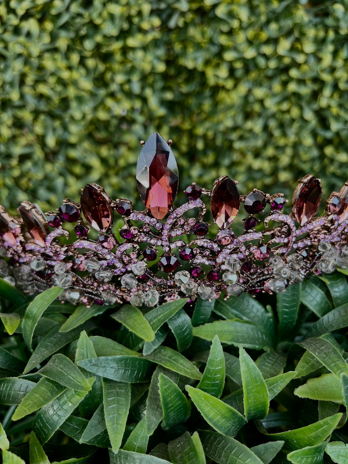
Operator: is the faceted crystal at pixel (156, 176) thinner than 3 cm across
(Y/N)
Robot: Y
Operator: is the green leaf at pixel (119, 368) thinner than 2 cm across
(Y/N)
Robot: Y
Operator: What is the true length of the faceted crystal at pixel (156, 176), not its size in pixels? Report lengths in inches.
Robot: about 1.3 in
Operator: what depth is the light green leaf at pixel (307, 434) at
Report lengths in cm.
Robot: about 16.2 cm
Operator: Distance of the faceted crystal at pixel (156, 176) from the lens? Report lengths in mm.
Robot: about 185 mm
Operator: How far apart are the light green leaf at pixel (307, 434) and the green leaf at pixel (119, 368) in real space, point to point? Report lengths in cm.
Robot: about 6.9 cm
